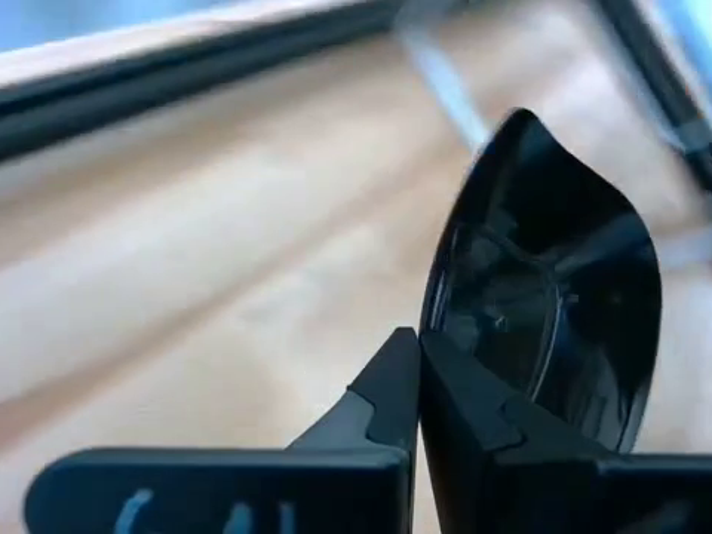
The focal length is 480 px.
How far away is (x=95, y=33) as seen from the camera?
0.674 ft

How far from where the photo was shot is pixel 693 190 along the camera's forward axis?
19.13 inches

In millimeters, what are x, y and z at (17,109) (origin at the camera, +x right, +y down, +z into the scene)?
(-127, -59, 186)

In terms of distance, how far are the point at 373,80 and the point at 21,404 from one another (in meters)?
0.240

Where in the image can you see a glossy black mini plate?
[548, 282]

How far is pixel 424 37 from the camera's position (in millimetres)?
330

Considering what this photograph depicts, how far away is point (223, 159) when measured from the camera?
0.232 metres

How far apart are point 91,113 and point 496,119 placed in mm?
260

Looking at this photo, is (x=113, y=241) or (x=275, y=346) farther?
(x=275, y=346)

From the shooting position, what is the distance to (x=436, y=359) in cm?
8.7

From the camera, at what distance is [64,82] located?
0.195 m

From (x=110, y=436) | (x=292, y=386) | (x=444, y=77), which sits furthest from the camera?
(x=444, y=77)

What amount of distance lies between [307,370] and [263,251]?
0.059 metres

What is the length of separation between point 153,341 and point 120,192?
64 mm

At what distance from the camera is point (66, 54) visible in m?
0.196

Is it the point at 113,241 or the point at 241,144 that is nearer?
the point at 113,241

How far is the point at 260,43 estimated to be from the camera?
0.251m

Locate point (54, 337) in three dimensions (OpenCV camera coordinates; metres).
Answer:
(-0.110, 0.026, 0.180)
